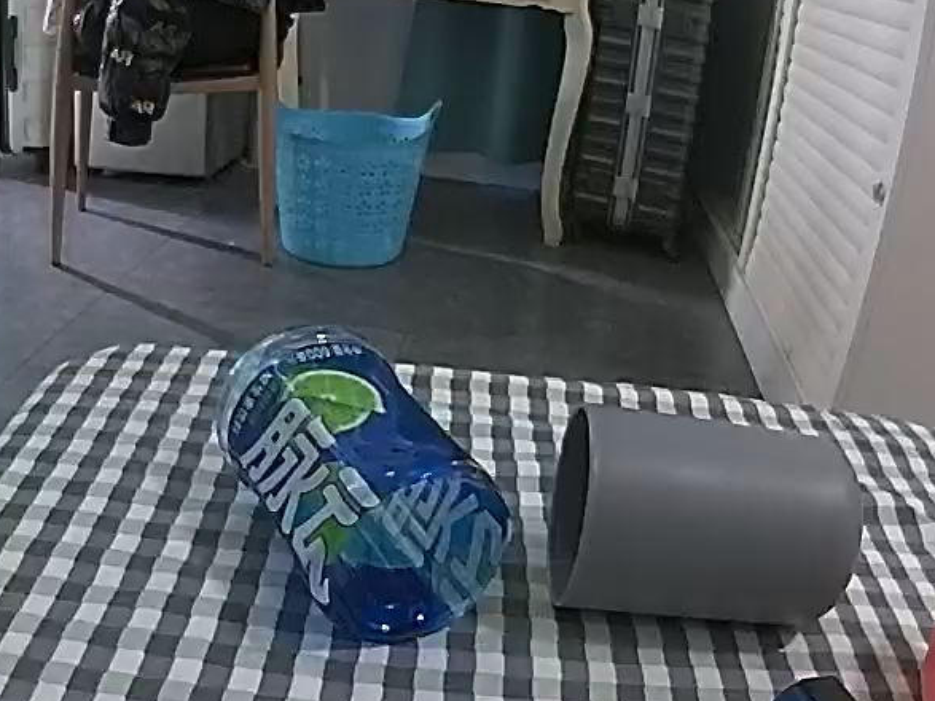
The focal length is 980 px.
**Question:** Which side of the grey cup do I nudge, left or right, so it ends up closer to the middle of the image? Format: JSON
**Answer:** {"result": "right"}

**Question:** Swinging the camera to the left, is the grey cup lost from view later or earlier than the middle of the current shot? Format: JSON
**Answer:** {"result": "earlier"}

